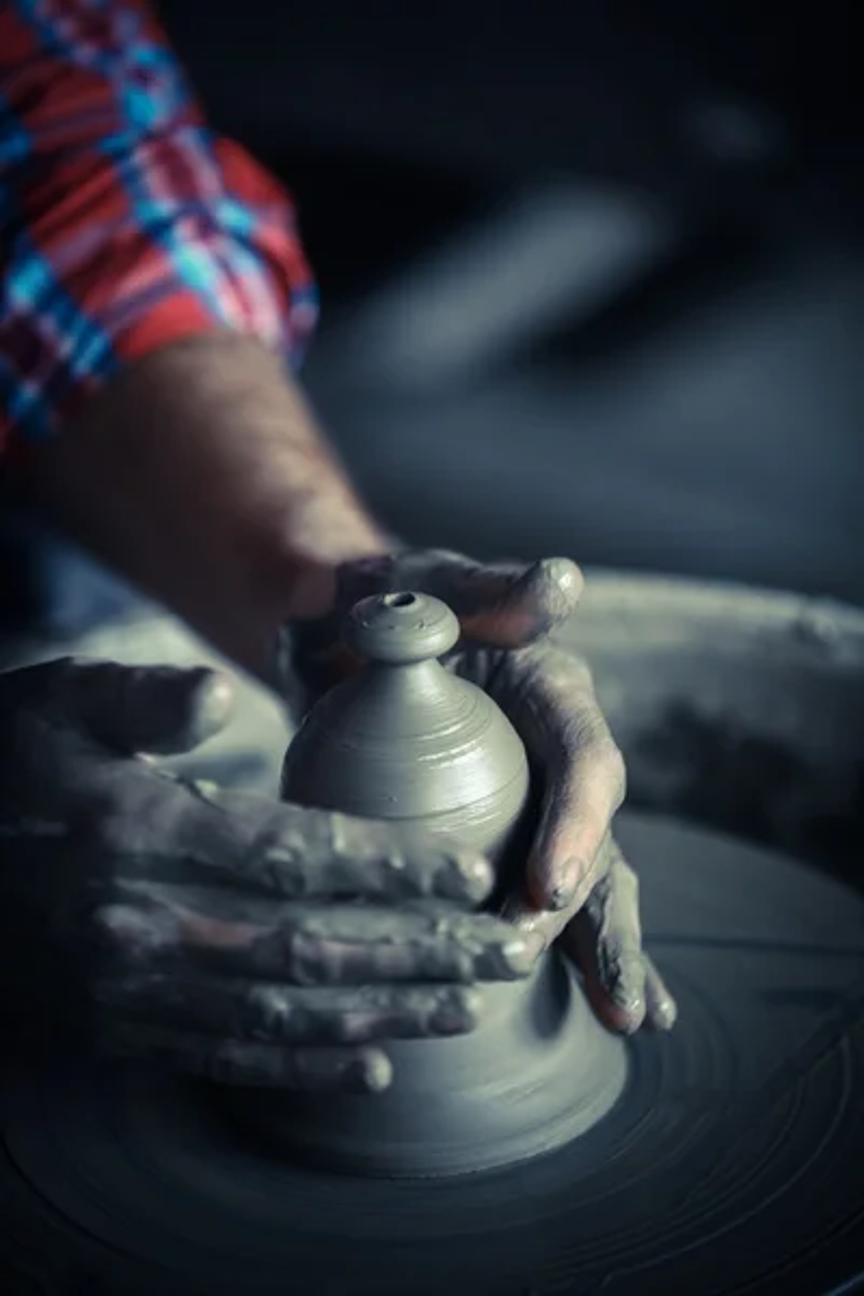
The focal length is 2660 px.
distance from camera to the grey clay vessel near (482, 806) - 0.725 m
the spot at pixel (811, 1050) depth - 0.789 m
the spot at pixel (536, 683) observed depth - 0.781 m
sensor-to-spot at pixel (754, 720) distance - 0.990 m
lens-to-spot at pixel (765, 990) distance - 0.821 m
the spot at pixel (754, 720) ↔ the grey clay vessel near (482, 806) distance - 0.286 m
